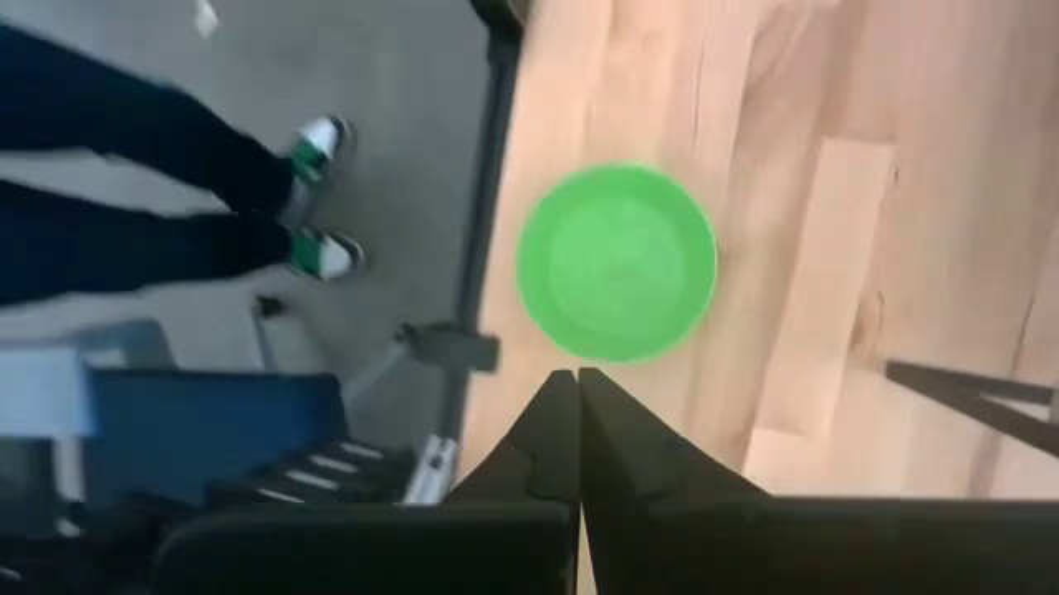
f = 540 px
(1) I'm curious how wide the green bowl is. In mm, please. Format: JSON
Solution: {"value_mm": 120}
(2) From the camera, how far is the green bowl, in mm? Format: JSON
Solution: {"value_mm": 362}
